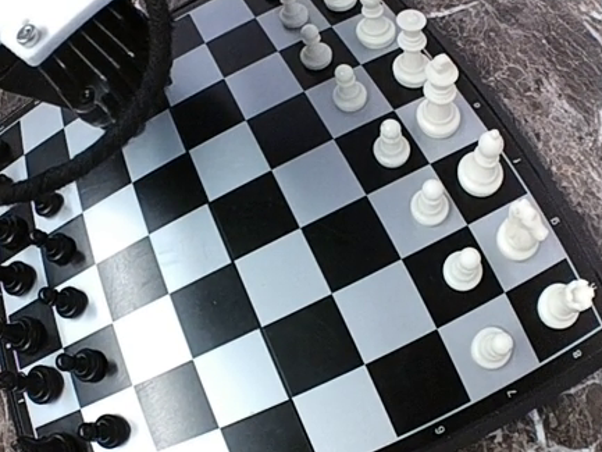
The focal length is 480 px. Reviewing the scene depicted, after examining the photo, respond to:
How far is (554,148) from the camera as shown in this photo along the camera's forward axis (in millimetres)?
212

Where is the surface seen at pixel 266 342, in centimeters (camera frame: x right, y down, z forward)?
(-1.4, 4.7, 18.9)

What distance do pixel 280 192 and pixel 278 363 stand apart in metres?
0.074

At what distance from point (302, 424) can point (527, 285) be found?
106mm

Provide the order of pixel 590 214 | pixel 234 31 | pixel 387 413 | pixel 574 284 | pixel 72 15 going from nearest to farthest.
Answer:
pixel 72 15
pixel 574 284
pixel 387 413
pixel 590 214
pixel 234 31

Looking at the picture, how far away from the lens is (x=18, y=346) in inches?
7.90

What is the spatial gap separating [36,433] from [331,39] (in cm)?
24.9

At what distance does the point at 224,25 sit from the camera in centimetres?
25.4

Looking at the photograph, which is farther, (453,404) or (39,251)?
(39,251)

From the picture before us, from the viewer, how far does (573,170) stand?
0.676 feet

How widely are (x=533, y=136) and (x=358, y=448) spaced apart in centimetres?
16.6

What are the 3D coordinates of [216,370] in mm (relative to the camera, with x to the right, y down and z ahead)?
(-35, 60, 189)

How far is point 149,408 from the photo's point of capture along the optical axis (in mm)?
188

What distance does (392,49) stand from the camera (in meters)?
0.226

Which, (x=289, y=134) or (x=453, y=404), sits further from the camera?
(x=289, y=134)

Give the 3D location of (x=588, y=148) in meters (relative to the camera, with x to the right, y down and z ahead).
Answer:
(0.144, -0.041, 0.208)

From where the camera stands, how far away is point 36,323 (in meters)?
0.209

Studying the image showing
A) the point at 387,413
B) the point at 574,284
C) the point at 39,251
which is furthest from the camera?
the point at 39,251

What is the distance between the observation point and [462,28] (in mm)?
244

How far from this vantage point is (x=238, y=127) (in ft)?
0.745

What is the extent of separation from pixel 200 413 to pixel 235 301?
0.050m

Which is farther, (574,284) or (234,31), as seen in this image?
(234,31)

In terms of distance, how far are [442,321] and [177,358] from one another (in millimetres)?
111
